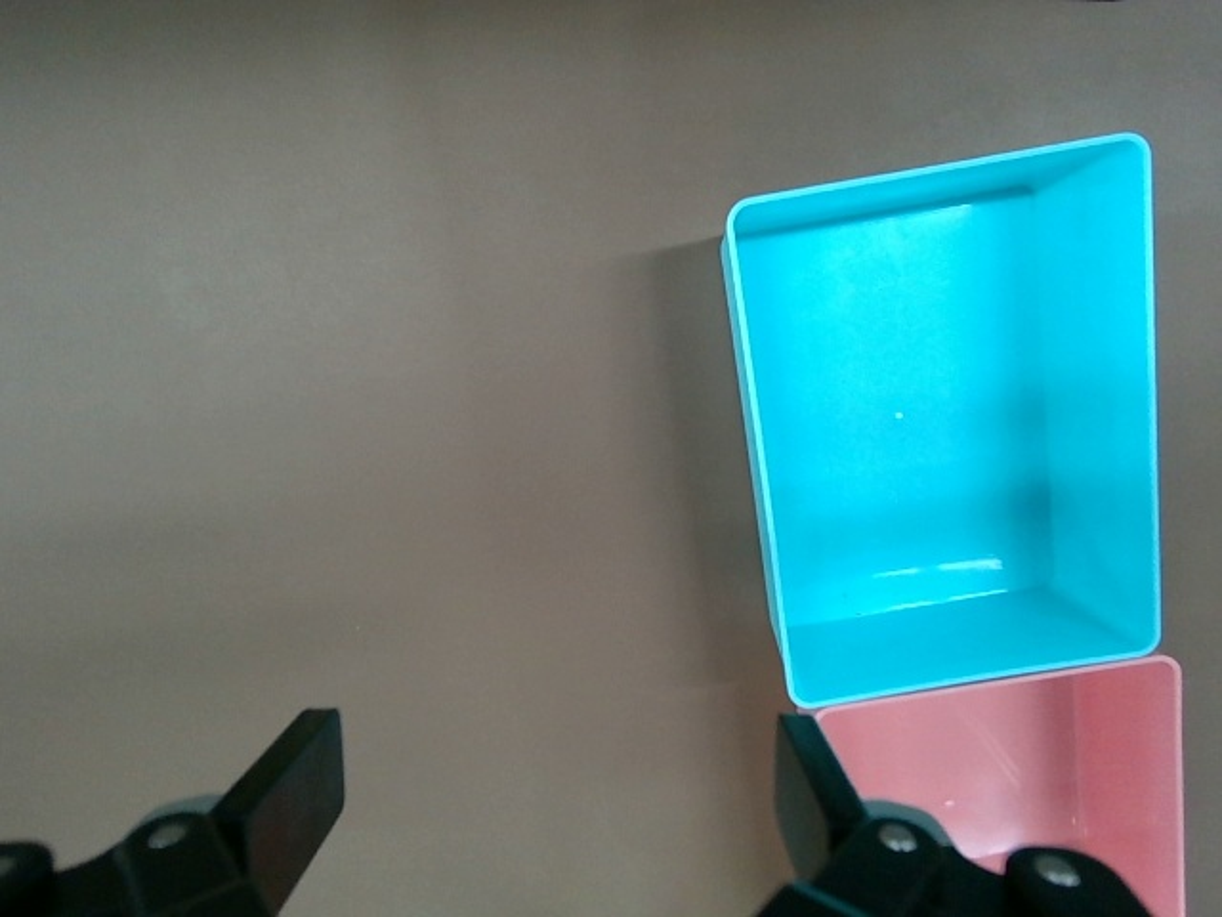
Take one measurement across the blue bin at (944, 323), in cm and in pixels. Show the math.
Real size ≈ 24.3 cm
Edge pixels: (748, 450), (1153, 395)
Size in pixels = sqrt((1153 - 748)^2 + (450 - 395)^2) = 409 px
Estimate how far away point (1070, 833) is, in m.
0.602
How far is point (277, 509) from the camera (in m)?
0.555
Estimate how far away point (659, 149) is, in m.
0.507
